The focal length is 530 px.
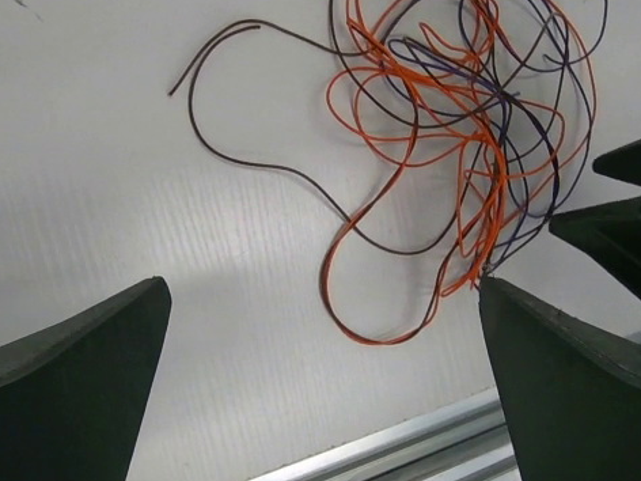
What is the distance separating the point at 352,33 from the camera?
1.058 feet

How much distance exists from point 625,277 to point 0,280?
0.329 meters

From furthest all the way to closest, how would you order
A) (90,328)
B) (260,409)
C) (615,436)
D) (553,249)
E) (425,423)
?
(553,249)
(425,423)
(260,409)
(90,328)
(615,436)

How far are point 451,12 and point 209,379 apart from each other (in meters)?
0.280

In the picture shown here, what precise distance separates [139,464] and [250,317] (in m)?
0.094

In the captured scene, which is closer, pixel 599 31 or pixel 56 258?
pixel 56 258

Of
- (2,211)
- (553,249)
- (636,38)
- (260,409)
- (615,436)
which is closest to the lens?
(615,436)

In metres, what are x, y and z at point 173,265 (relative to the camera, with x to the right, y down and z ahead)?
(-0.079, 0.013, 0.287)

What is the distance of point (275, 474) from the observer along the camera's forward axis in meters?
0.306

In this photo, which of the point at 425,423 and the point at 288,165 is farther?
the point at 425,423

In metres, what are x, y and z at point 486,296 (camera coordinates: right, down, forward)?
(0.045, 0.015, 0.145)

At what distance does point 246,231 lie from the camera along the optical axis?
0.301 metres

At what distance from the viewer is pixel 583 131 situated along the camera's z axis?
0.394 metres

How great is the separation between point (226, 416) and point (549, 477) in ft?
0.726

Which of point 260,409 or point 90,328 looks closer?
point 90,328

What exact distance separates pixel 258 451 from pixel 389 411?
8.4 cm

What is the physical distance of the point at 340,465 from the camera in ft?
1.054

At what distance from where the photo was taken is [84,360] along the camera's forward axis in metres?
0.101

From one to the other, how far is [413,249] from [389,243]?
0.018 metres

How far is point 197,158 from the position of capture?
0.291 metres

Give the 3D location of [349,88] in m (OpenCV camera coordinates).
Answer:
(0.018, -0.093, 0.324)

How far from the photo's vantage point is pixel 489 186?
1.186 feet

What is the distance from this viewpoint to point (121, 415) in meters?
0.118
